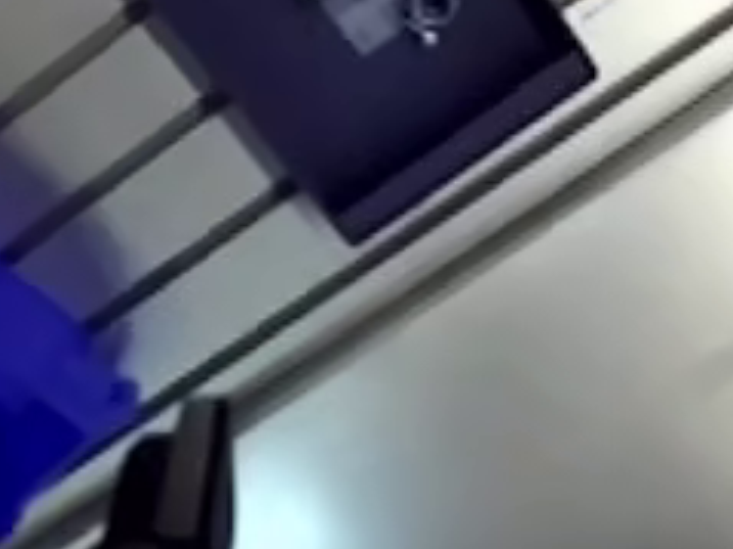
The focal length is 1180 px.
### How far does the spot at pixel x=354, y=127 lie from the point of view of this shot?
49.1 cm.

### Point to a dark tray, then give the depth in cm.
x=384, y=130, 49.2 cm

